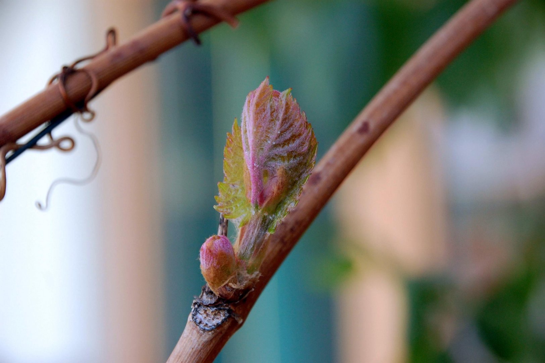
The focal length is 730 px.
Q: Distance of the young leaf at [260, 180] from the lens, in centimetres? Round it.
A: It's 20 cm away.
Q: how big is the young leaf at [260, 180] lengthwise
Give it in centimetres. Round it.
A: 6 cm end to end.
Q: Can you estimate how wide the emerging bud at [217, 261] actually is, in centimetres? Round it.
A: It's about 1 cm across.
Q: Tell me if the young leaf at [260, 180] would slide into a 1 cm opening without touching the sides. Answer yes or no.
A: no
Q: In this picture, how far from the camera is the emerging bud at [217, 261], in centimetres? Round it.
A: 20 cm.
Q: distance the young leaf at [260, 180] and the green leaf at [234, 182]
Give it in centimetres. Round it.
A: Approximately 1 cm.
